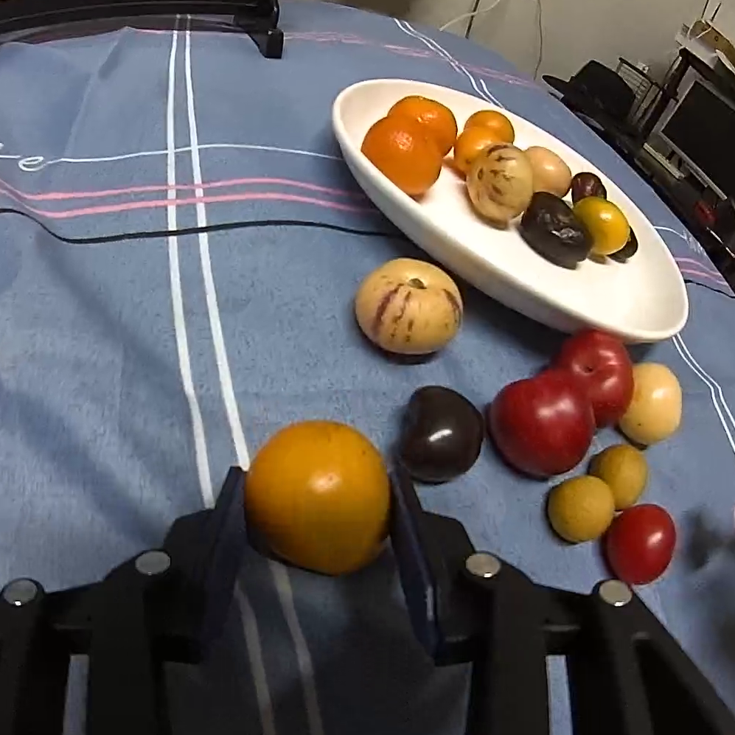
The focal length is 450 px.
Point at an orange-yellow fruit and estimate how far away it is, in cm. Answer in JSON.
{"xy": [317, 497], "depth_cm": 9.7}
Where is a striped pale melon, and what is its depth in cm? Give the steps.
Position in the image: (409, 310)
Endpoints: (354, 307), (462, 307)
Apparent span = 462 - 354 = 108 px
True span ≈ 4.0 cm
Depth = focal length × true span / apparent span = 450 × 4.0 / 108 = 16.7 cm
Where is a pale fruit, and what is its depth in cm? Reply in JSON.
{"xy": [652, 405], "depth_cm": 15.8}
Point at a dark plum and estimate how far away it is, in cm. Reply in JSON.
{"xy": [440, 434], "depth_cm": 13.5}
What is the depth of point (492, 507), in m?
0.14
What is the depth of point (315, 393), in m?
0.16
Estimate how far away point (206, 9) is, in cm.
34.7
